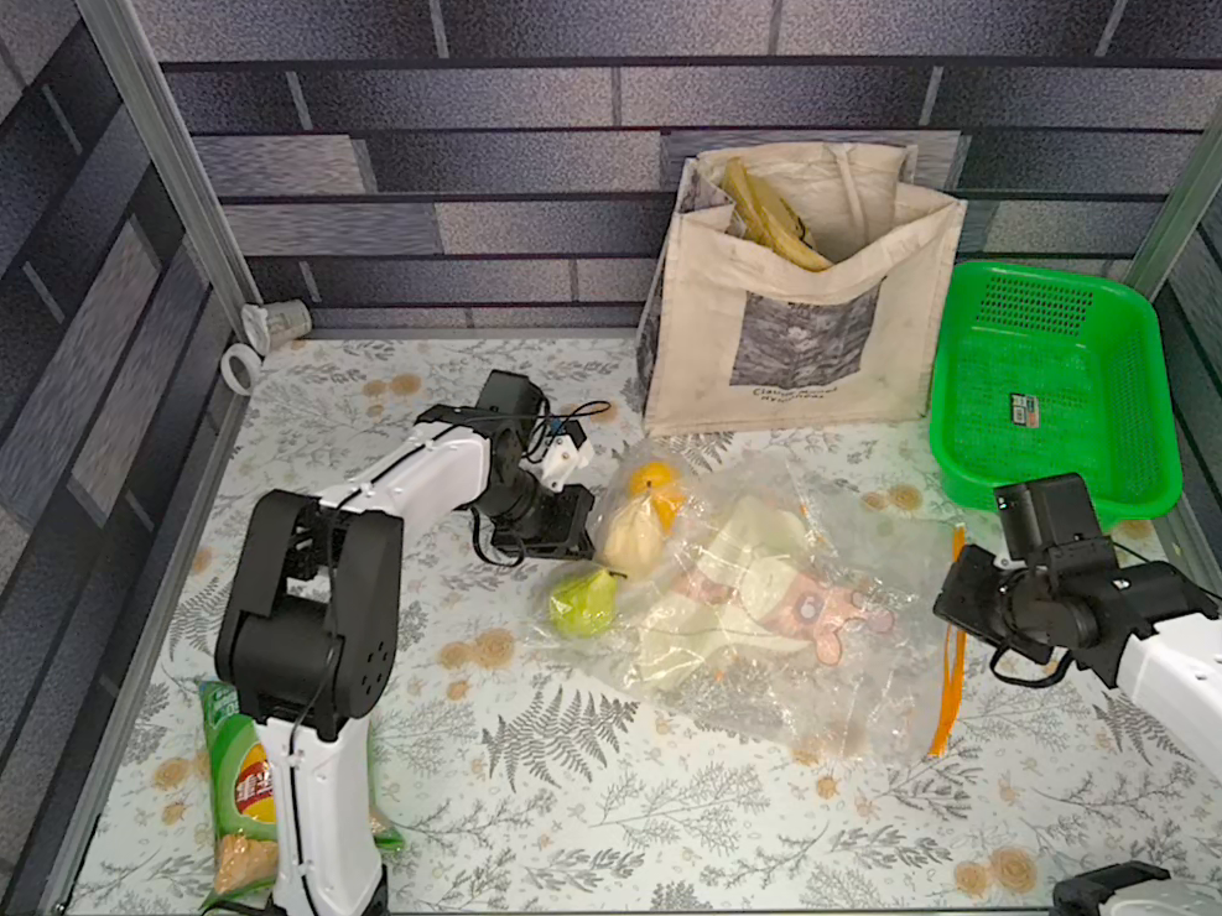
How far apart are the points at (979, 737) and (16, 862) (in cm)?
89.8
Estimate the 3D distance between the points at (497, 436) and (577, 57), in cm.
46.4
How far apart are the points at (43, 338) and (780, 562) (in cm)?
72.8
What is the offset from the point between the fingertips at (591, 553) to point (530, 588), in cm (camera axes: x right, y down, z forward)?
-6.8, 4.2, 2.1
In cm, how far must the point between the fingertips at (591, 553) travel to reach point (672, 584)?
9.4
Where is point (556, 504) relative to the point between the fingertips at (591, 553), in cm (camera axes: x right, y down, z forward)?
-3.0, -6.2, -8.2
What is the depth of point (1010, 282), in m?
1.19
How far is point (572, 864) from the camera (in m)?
0.81
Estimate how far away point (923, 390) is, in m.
1.11
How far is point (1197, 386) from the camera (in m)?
1.09
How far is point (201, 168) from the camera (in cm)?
106.6
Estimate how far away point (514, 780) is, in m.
0.86
